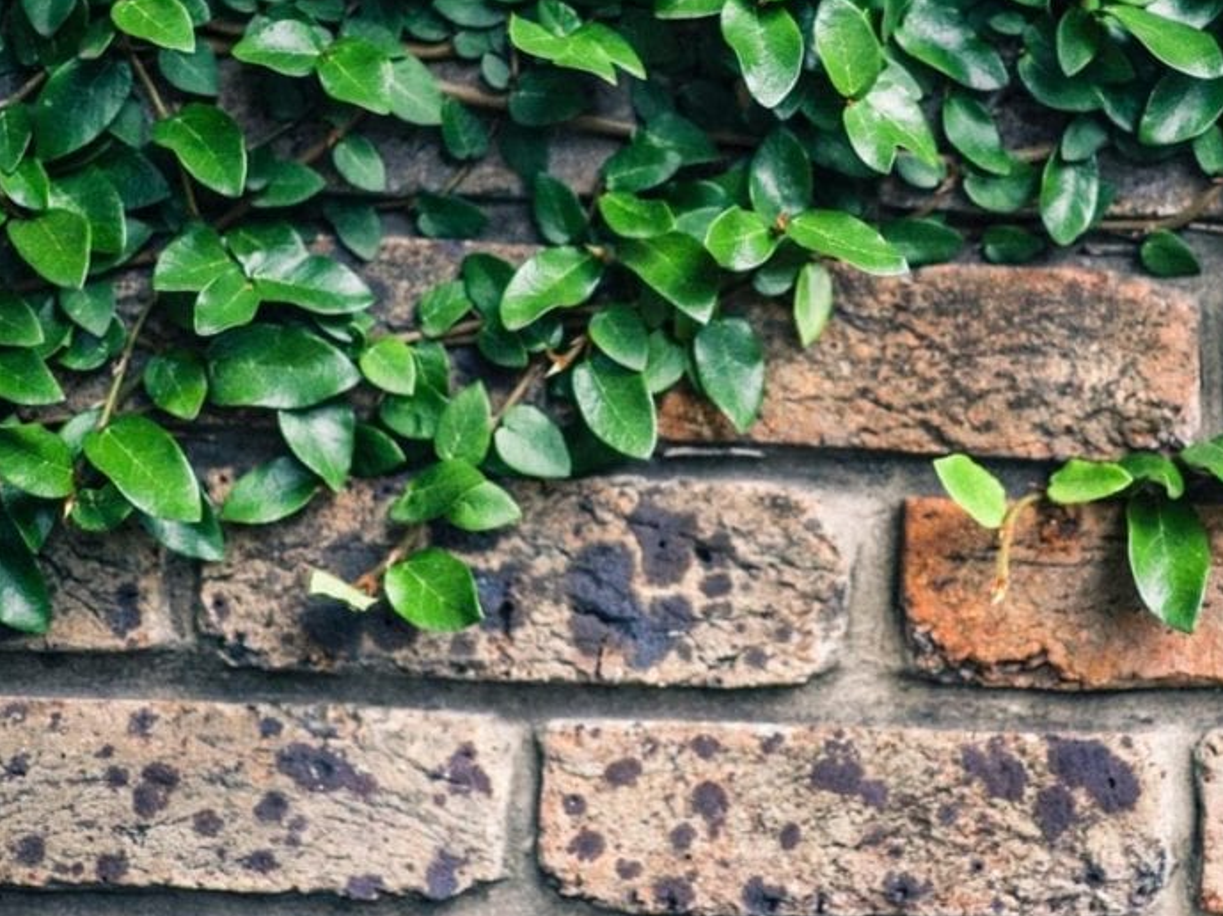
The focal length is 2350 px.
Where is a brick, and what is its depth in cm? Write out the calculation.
Pixel: (563, 590)
Edge pixels: (201, 600), (845, 584)
Apparent span = √((845 - 201)² + (600 - 584)²) = 644 px
Real span ≈ 22.4 cm
Distance from the camera = focal length · real span / apparent span = 2350 · 22.4 / 644 = 81.7 cm
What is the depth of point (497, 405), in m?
0.820
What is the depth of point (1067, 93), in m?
0.820
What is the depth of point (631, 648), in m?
0.815
